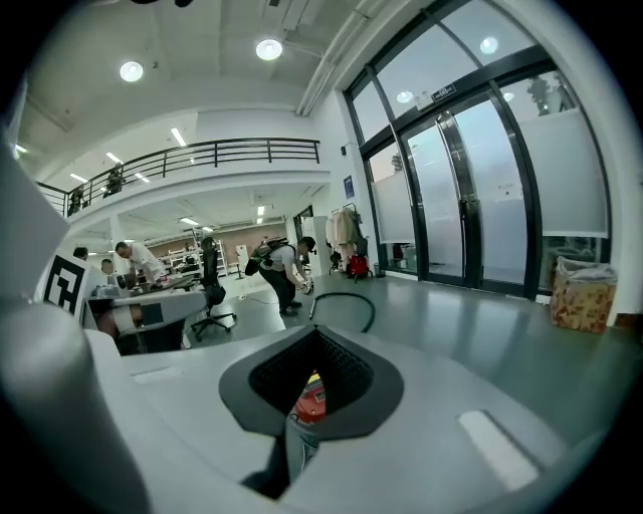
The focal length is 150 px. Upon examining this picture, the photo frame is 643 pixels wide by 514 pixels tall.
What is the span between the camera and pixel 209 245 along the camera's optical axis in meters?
1.554

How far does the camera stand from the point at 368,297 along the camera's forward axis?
6.658ft

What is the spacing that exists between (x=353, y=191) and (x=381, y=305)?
7.142ft

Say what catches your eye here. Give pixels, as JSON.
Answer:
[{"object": "red vacuum", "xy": [309, 399]}]

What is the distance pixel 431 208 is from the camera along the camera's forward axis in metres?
1.823

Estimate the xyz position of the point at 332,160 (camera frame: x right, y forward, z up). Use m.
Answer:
(0.309, 3.231, 2.161)

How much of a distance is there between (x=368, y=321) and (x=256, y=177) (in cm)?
321.7

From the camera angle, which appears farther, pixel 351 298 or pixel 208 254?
pixel 351 298

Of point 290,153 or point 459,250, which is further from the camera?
point 290,153

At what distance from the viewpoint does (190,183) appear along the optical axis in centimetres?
229.9

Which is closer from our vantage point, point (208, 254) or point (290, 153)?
point (208, 254)

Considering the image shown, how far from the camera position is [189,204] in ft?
10.069

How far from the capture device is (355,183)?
2.736m

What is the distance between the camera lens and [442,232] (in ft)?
5.723

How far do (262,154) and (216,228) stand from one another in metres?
3.816

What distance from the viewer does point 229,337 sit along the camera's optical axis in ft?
4.660

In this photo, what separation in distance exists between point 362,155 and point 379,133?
22.45 inches

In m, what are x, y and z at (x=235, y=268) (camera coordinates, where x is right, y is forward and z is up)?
(-3.358, 5.643, -0.669)
